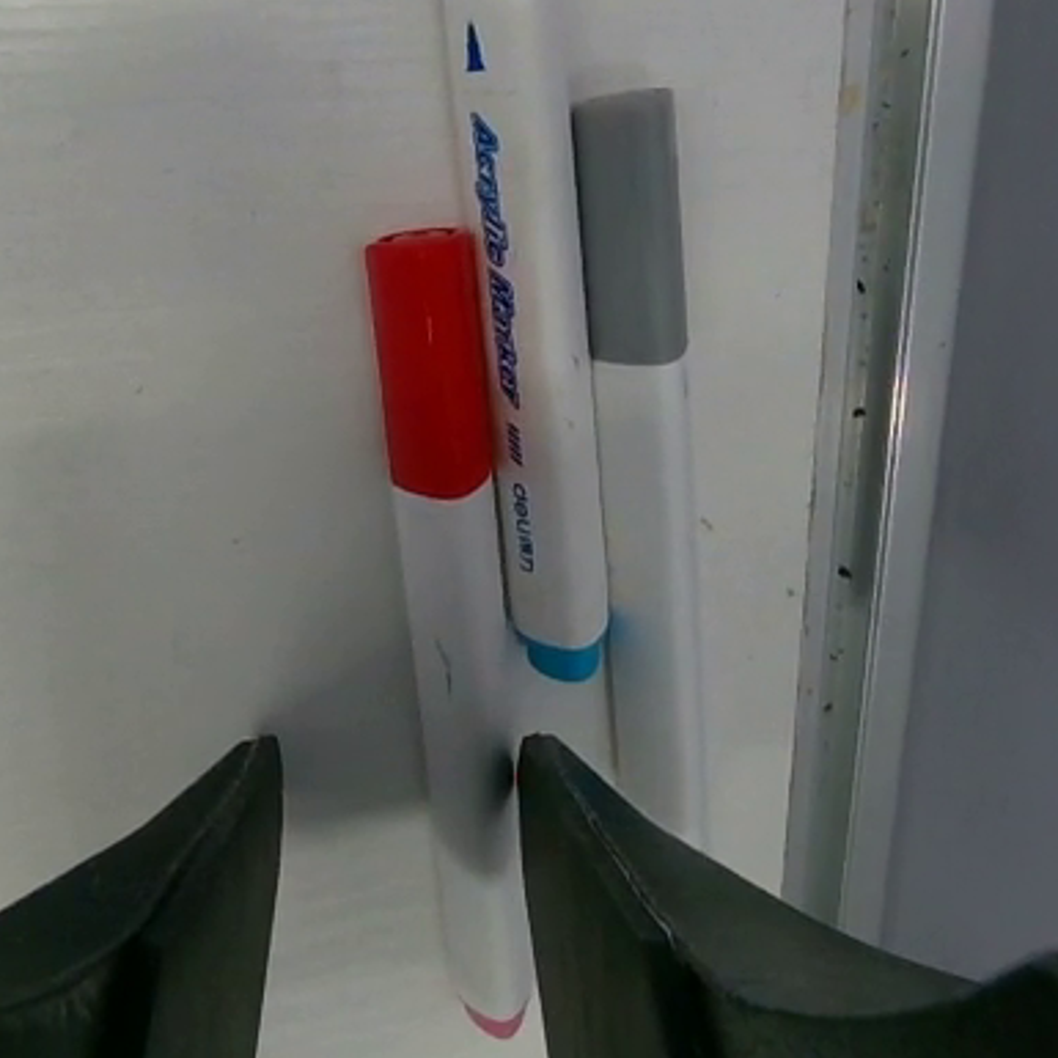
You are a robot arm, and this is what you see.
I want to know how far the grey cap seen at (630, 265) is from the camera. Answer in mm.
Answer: It's roughly 129 mm from the lens.
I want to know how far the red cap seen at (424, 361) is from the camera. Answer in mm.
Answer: It's roughly 128 mm from the lens.
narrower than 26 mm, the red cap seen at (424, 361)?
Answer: Yes
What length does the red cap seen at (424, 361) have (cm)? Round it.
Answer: I make the red cap seen at (424, 361) about 3 cm.
